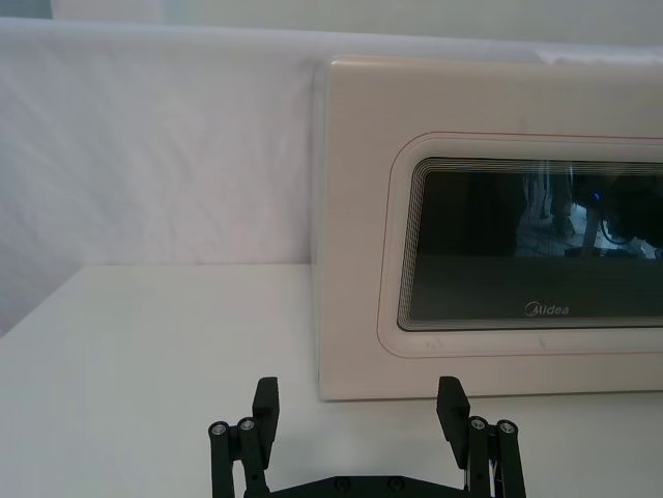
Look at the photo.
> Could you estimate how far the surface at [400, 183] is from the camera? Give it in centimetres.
24.7 centimetres
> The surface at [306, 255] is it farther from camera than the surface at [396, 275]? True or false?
true
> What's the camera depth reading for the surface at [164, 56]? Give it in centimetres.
46.1 centimetres
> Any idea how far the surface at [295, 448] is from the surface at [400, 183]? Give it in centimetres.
21.2 centimetres
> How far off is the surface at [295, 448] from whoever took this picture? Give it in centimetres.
31.0 centimetres
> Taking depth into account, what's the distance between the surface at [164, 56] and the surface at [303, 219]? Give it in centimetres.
25.4 centimetres
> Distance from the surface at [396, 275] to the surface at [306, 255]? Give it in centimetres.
32.8 centimetres
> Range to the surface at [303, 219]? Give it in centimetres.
56.7 centimetres
